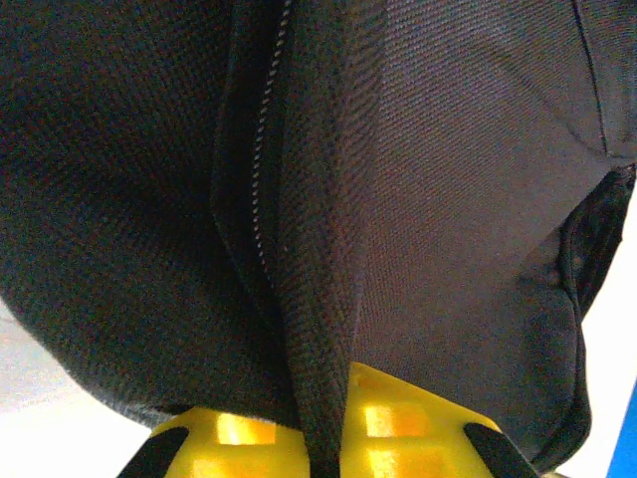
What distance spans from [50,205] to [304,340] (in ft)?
0.167

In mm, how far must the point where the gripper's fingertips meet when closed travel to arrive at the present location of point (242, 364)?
28

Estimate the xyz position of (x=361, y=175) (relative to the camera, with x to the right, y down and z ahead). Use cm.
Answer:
(0.7, -1.1, 6.7)

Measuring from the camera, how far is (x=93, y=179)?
7.4cm

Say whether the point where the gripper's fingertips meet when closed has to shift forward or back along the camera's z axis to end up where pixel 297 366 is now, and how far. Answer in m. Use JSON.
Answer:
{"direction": "back", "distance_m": 0.021}

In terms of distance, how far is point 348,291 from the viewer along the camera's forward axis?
0.231 ft

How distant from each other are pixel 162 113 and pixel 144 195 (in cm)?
1.7

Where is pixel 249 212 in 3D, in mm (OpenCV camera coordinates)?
(-15, -6, 84)

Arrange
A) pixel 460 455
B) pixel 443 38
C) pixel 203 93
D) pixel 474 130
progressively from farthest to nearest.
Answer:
1. pixel 474 130
2. pixel 443 38
3. pixel 203 93
4. pixel 460 455

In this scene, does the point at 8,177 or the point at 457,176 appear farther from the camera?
the point at 457,176

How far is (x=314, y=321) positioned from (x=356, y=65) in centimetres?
4.3

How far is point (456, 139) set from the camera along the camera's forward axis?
13.3cm

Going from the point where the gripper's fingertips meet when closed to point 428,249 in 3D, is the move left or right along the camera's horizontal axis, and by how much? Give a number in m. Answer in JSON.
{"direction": "right", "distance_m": 0.039}

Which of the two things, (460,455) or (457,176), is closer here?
(460,455)

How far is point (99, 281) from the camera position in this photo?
0.225ft

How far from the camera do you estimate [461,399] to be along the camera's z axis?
0.617 feet

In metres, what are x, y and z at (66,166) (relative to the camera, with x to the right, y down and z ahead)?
(-0.047, -0.013, 0.072)

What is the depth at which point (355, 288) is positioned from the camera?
0.235 feet

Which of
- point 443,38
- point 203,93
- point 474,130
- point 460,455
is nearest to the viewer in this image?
point 460,455

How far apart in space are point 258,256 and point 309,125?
0.032 m

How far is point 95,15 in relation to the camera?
0.228 feet

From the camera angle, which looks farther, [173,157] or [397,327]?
[397,327]

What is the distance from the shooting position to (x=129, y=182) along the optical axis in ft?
0.255

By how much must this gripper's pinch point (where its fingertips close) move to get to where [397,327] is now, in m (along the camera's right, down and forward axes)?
(0.029, -0.001, 0.058)

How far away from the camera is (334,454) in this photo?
6.9 centimetres
